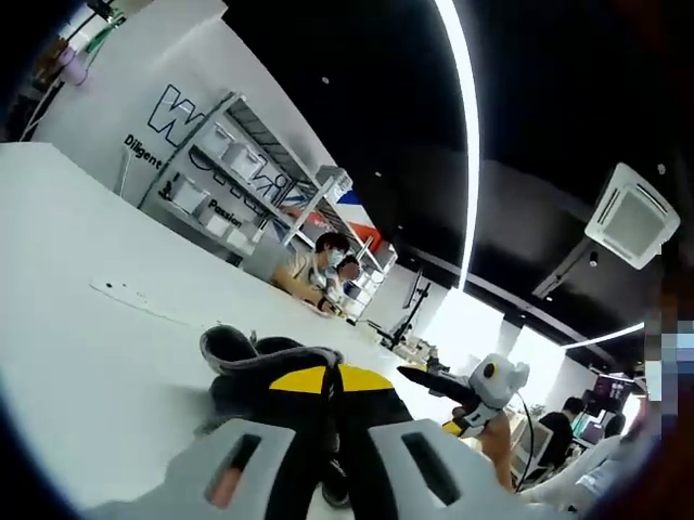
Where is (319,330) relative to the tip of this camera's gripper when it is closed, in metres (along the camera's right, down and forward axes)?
(-0.091, 0.242, 0.824)

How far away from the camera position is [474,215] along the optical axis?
2.419 metres

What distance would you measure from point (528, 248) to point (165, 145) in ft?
16.019

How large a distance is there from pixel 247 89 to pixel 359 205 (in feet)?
9.203

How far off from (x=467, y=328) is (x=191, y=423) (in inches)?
228.89

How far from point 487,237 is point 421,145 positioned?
1.868 meters

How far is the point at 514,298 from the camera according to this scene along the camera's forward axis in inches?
150.67

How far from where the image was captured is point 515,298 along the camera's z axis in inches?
149.13

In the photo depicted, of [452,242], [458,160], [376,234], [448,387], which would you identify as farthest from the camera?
[376,234]

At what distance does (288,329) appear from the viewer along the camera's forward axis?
26.87 inches

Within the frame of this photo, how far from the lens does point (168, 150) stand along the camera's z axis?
165.7cm

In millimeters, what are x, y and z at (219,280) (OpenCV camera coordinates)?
(-390, 57, 662)

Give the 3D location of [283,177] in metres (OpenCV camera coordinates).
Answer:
(-0.743, -1.097, 2.752)

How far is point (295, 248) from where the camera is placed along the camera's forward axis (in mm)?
3246

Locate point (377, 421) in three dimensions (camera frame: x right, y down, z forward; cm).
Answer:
(1.2, 5.4, 6.3)

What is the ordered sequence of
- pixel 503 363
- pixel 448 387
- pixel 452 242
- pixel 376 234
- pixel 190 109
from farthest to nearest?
pixel 376 234
pixel 452 242
pixel 190 109
pixel 448 387
pixel 503 363

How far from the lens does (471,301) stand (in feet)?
16.522

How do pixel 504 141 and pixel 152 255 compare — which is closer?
pixel 152 255

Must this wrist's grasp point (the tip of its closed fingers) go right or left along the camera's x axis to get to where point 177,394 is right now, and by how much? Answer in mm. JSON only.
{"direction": "left", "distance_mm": 163}

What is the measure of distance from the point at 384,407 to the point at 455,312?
585.5 centimetres

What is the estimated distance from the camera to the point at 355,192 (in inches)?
159.70

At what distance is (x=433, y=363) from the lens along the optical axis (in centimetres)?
287.0

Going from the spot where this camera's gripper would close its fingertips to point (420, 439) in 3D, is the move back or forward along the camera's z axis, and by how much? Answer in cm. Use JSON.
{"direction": "back", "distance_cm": 7.2}

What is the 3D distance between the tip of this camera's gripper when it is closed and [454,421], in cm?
30.4

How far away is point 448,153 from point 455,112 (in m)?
0.619

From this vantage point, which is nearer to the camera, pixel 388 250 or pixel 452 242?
pixel 452 242

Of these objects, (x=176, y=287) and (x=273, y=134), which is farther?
(x=273, y=134)
